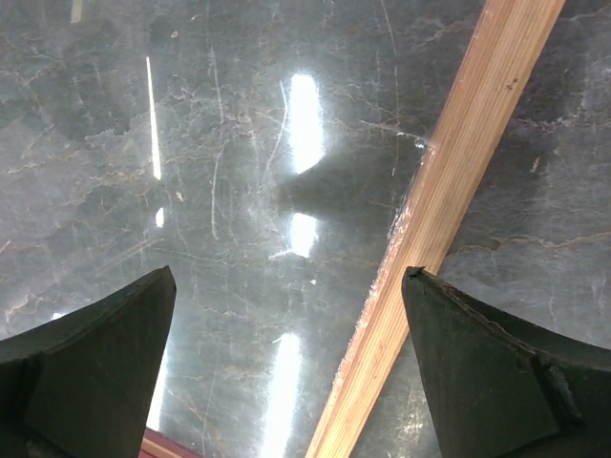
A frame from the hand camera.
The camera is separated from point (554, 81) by 14.5cm.
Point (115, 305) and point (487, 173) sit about 13.8cm from each other.
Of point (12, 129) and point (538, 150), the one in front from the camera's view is point (538, 150).
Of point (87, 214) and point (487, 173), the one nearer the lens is point (487, 173).
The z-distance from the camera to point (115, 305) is 10.4cm.
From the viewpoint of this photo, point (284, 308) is 21.3cm away.
